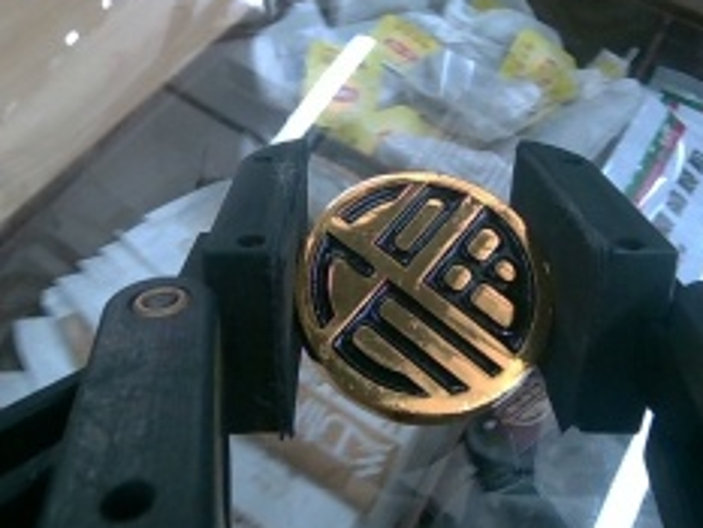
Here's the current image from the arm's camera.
Input: Give me the width of the round black-and-gold medallion, please. Answer in mm. Roughly is fine. Reply in plain English.
Output: Probably around 33mm.
Input: what is distance of the round black-and-gold medallion to the camera
Answer in mm. Roughly is fine. Reply in plain English.
Output: Close to 91mm.
